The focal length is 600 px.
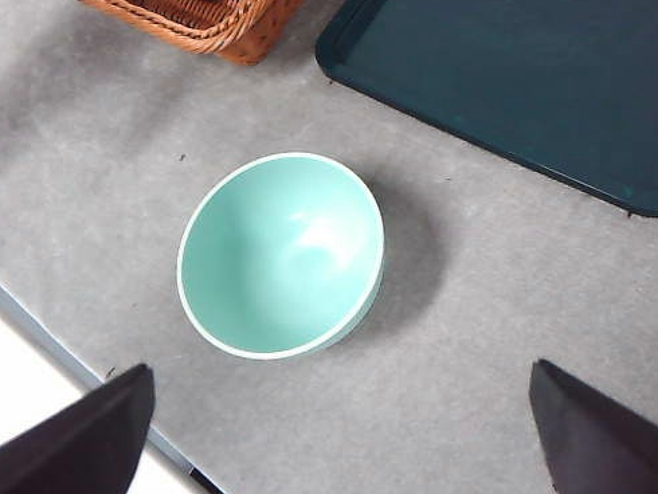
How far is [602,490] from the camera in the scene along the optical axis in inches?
3.73

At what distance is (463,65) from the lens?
396 mm

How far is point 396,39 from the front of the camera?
42.2 centimetres

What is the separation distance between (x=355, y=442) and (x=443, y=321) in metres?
0.083

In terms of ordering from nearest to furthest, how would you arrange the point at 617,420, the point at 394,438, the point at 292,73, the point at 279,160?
the point at 617,420 < the point at 394,438 < the point at 279,160 < the point at 292,73

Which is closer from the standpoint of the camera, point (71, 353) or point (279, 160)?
point (279, 160)

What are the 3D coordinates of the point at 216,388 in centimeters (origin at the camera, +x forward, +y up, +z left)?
(37.4, -8.7, 6.8)

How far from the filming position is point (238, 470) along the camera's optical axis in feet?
1.149

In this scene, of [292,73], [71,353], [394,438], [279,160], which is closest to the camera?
[394,438]

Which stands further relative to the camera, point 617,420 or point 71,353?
point 71,353

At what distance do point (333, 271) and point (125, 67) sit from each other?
0.883ft

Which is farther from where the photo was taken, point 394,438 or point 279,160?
point 279,160

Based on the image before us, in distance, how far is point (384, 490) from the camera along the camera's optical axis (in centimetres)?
32.1

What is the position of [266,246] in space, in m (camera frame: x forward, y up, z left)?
(0.386, 0.000, 0.040)

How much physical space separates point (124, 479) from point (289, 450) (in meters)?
0.247

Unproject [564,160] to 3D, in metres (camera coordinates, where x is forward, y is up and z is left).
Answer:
(0.350, 0.051, -0.137)

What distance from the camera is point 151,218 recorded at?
1.437 feet

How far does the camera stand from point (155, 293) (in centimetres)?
41.4

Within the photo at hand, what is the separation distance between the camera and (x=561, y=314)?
32.4 cm

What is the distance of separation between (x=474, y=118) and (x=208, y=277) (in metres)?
0.191

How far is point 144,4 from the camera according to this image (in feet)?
1.663

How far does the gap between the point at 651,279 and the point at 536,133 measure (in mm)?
107

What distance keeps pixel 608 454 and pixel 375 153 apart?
32.2 cm
